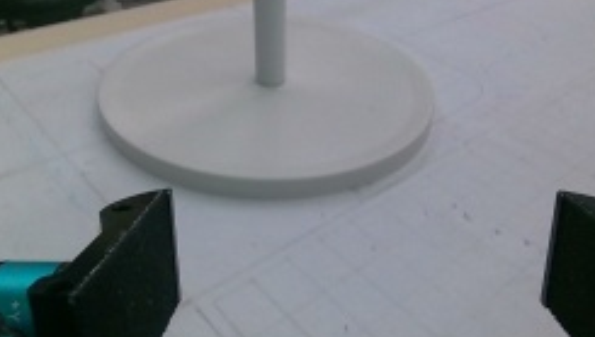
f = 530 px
Operator: Range to the spot at (78, 146)?
Robot: 0.292 m
Operator: Range to the spot at (329, 238)?
Robot: 0.243 m
Operator: Range to the spot at (83, 272)?
Robot: 0.070 m
Operator: Range to the spot at (431, 122)?
Robot: 0.314 m
